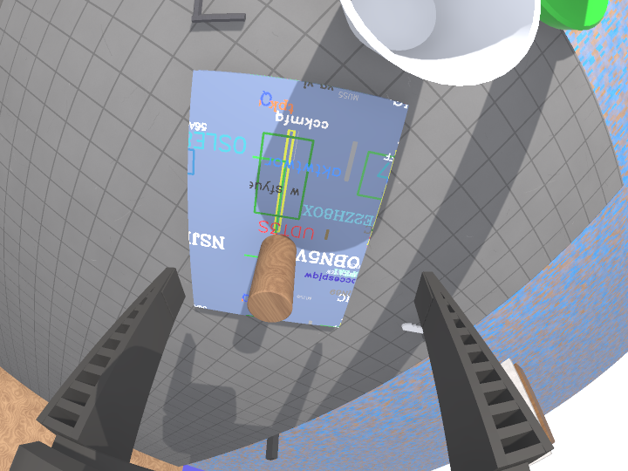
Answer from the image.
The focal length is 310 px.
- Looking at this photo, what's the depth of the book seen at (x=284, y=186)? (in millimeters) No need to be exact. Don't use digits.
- one hundred eighty millimetres
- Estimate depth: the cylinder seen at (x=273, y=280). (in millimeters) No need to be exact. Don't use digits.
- one hundred fifty-seven millimetres
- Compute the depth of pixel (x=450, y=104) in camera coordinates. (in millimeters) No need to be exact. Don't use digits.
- one hundred sixty millimetres
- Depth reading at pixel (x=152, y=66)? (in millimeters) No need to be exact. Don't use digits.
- one hundred forty-six millimetres
